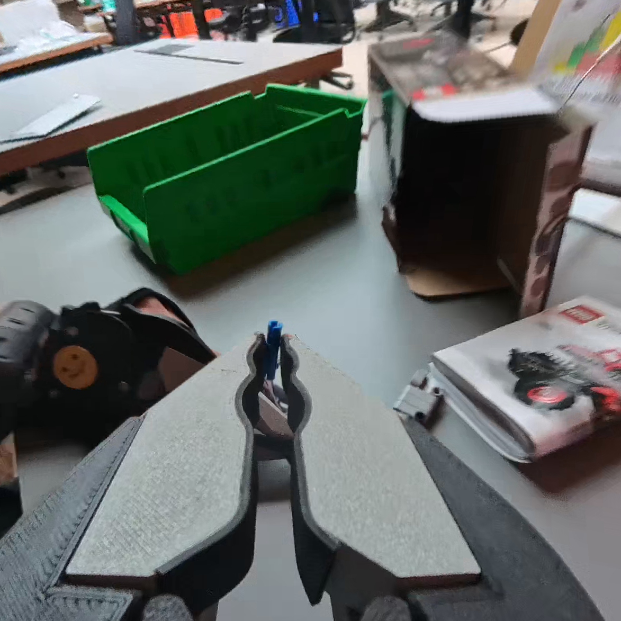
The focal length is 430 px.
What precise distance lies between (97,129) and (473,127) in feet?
2.048

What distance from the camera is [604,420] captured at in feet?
0.820

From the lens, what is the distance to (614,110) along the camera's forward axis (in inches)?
15.12

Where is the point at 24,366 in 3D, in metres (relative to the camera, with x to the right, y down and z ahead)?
(-0.119, 0.024, 0.166)

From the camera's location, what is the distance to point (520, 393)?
0.875 feet

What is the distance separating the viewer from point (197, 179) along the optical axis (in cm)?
44.0

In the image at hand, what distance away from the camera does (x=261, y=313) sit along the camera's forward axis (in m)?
0.413

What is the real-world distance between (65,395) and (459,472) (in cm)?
23.2

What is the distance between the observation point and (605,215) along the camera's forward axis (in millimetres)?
464

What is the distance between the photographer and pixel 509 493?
0.244 m

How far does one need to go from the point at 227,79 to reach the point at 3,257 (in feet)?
1.781

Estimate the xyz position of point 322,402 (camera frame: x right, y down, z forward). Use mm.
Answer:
(2, 23, 100)

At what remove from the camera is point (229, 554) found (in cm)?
6.3

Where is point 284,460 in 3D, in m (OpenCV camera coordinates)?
(-0.019, 0.103, 0.274)

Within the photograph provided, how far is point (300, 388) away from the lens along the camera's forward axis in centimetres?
10.4
